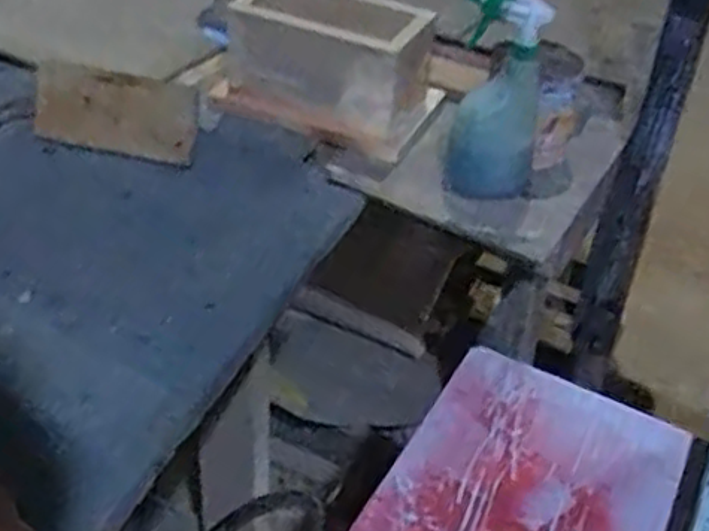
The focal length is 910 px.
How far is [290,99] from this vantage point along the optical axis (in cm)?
126.4

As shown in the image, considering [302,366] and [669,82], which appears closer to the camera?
[669,82]

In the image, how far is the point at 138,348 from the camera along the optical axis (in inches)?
28.96

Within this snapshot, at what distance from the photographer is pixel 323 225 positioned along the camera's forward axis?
2.835 ft

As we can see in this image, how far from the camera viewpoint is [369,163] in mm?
1232

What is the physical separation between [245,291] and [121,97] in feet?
0.887

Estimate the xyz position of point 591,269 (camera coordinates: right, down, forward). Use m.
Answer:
(0.391, 0.007, 1.467)

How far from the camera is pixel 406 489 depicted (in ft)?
2.468

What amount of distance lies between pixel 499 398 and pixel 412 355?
1.060 metres

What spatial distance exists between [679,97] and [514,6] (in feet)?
1.089

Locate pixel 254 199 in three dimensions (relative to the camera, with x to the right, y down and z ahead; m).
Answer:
(-0.097, -0.066, 0.902)

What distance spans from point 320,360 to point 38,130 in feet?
3.317

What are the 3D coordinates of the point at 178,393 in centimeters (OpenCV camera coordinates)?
(-12.9, 9.4, 70.7)

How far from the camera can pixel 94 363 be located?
72.1 cm

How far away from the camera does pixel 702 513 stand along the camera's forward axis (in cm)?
68.3

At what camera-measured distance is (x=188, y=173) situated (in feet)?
2.991

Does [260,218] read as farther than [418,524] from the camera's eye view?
Yes

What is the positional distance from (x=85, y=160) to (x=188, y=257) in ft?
0.623

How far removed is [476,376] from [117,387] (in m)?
0.330

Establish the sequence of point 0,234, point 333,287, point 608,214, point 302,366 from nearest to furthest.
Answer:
point 0,234 → point 608,214 → point 302,366 → point 333,287

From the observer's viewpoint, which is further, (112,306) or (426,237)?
(426,237)

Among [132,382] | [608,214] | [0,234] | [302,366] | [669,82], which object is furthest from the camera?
[302,366]

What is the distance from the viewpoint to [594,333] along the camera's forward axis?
58.39 inches
